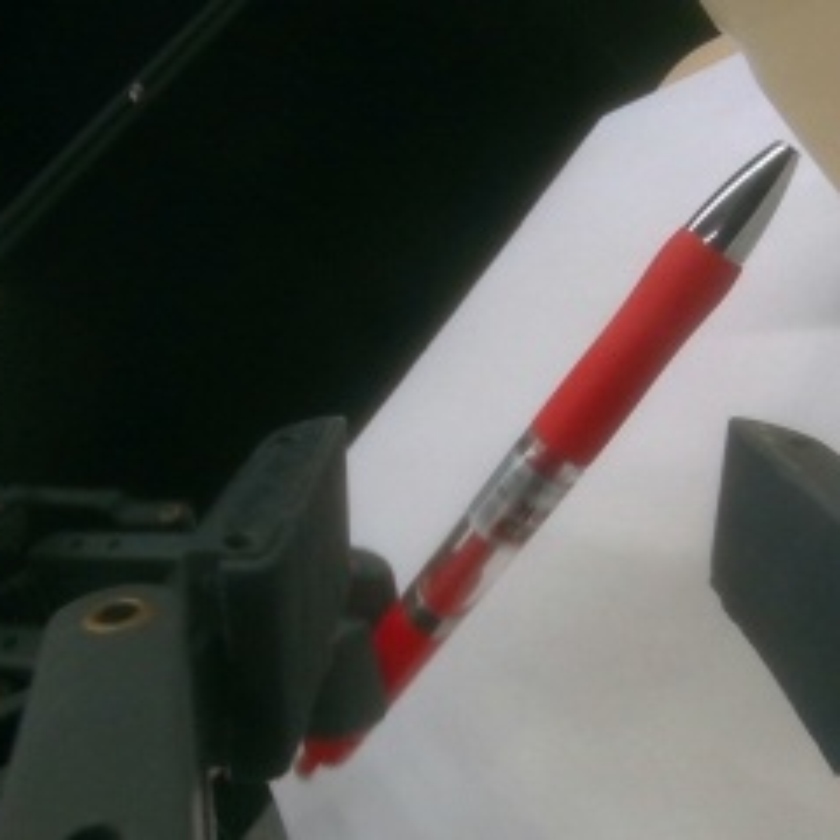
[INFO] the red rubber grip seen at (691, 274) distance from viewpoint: 11 cm.
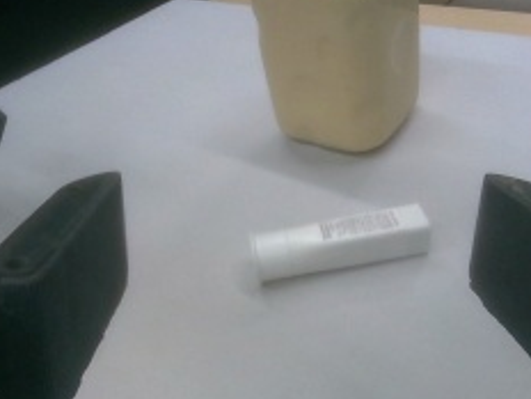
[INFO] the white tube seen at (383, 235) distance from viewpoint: 24 cm.
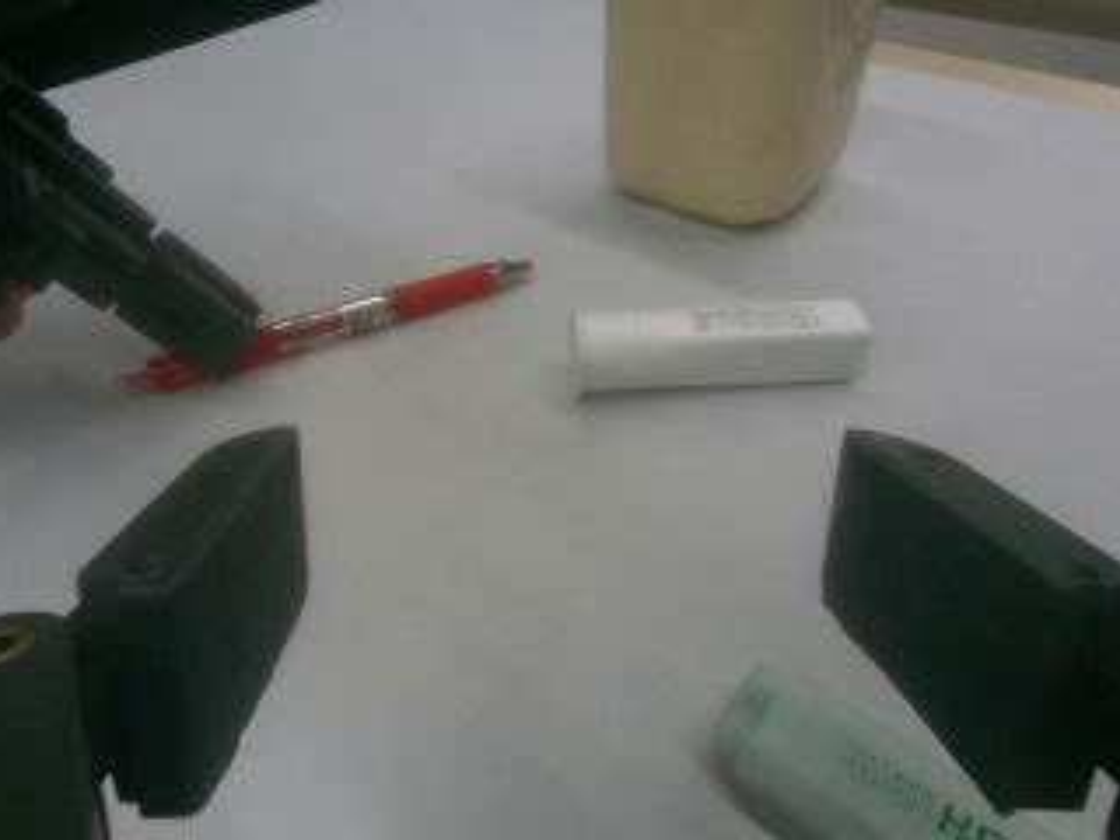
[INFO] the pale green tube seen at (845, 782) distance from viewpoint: 14 cm.
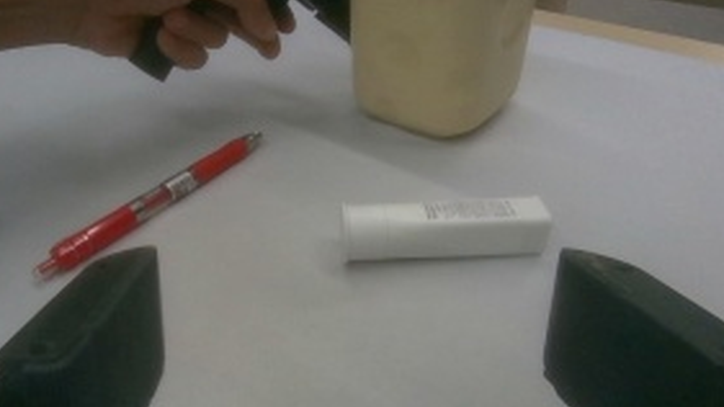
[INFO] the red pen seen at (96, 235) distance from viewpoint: 27 cm.
